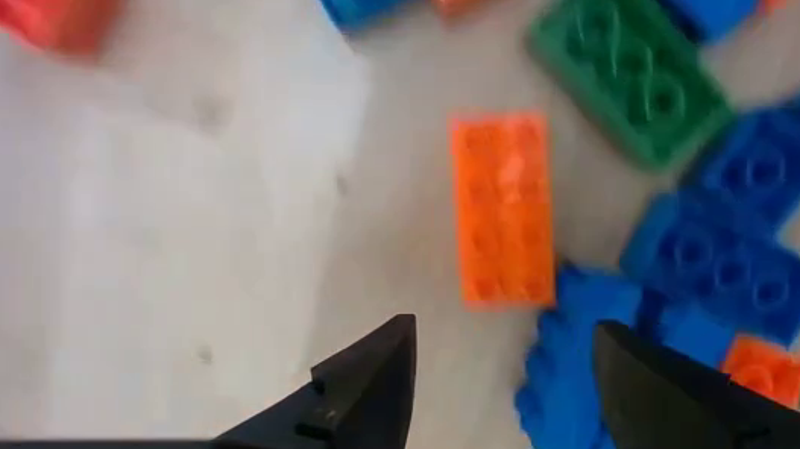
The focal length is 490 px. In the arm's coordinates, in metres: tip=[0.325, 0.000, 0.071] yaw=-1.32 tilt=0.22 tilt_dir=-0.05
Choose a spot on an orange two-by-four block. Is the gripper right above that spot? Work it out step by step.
Orange two-by-four block: pixel (501, 208)
Where the gripper would land: (482, 295)
Gap right in the image ≈ 0.006 m
Gap up in the image ≈ 0.030 m
Image right, in the arm's axes = (cos(yaw), sin(yaw)) = (cos(-1.32), sin(-1.32)) = (0.248, -0.969)
Image up, in the arm's axes = (-sin(yaw), cos(yaw)) = (0.969, 0.248)
Move = gap right × image right + gap up × image up = 0.006 × (0.248, -0.969) + 0.030 × (0.969, 0.248) = (0.031, 0.002) m
Goal = tip + move = (0.325, 0.000) + (0.031, 0.002) = (0.356, 0.002) m
Length of the move = √(0.031² + 0.002²) = 0.031 m
Lined up (within 0.02 m)? 0.031 ≥ 0.02, so no
